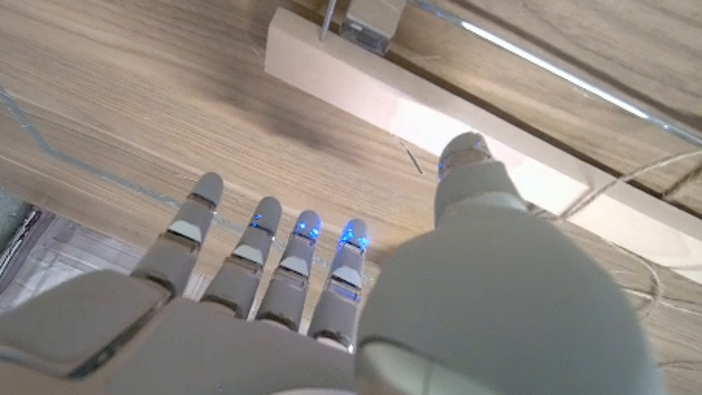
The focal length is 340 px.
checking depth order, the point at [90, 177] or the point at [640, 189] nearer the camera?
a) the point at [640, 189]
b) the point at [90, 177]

a)

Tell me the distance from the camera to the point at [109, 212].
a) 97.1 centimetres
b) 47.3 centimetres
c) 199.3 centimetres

b)

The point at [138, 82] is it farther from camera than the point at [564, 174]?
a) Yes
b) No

a)

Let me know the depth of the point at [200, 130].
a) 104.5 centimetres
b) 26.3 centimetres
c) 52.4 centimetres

b)

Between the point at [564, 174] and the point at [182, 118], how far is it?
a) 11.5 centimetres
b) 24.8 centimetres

b)

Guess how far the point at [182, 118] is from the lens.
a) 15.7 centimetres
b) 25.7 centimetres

b)

